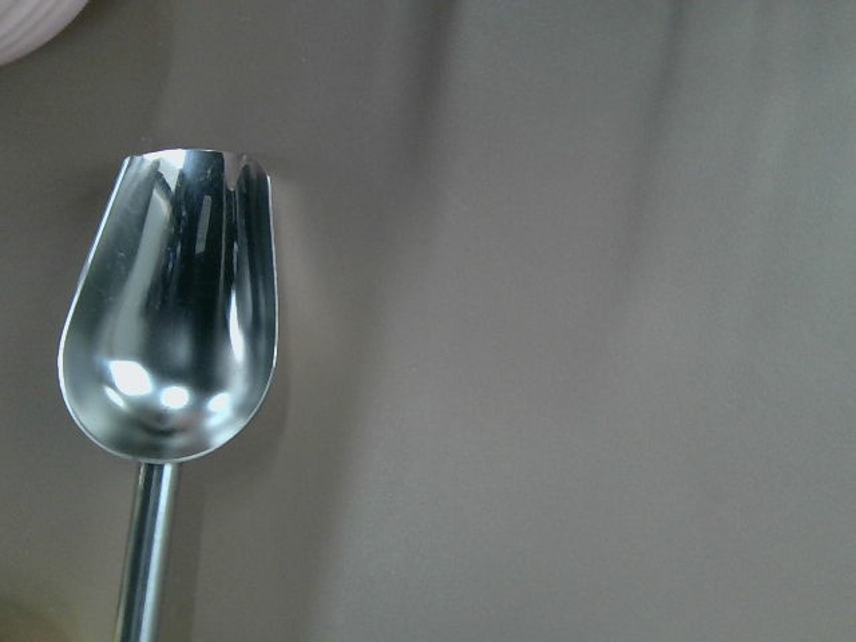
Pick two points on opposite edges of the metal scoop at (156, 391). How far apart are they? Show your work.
True size: about 8.8 cm
Endpoints: (58, 359), (249, 421)
Size in the image = sqrt((249 - 58)^2 + (421 - 359)^2) = 201 px
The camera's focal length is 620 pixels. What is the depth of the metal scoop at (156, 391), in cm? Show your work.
Distance = focal length * true size / size in the image = 620 * 8.8 / 201 = 27.1 cm
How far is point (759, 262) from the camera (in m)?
0.29
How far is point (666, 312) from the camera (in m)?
0.30
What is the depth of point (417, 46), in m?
0.29
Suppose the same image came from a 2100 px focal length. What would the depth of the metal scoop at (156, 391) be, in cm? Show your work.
Distance = focal length * true size / size in the image = 2100 * 8.8 / 201 = 91.9 cm
